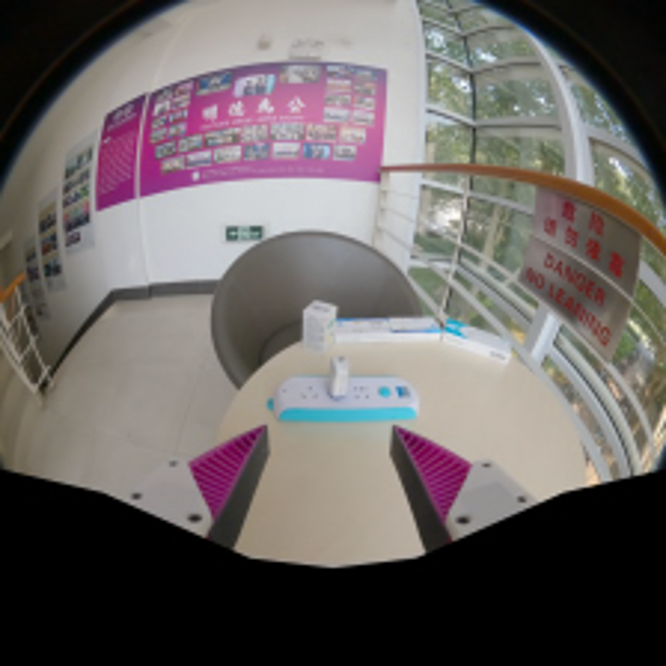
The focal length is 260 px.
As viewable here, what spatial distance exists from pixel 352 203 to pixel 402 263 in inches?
29.08

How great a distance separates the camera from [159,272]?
6.936ft

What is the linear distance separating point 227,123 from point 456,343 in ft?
7.499

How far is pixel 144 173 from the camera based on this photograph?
4.987 ft

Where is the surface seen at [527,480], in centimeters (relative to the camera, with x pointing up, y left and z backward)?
(-20.3, -26.6, -22.9)

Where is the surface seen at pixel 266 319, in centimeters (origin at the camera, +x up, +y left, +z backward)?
(4.9, 26.6, -100.6)

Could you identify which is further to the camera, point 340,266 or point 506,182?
point 506,182

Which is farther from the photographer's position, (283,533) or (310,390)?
(310,390)

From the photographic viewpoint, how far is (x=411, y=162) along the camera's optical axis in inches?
72.72

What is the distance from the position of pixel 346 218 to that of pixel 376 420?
2.083 metres

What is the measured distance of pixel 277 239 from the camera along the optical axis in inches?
39.67

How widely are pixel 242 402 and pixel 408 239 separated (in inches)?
89.51

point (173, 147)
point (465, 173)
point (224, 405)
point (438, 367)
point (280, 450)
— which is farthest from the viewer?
point (173, 147)

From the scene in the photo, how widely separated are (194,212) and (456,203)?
8.083 ft

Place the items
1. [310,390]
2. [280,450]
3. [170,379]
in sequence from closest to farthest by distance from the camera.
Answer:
[280,450] < [310,390] < [170,379]

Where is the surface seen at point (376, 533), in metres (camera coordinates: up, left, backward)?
(-0.203, -0.043, -0.200)

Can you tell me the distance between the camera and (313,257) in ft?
3.477

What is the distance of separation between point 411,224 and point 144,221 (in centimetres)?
253.7

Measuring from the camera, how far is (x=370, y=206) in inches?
81.00

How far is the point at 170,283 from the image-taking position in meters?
2.177

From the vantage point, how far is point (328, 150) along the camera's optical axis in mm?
1740

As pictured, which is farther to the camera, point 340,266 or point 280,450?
point 340,266

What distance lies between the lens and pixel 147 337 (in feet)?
5.421
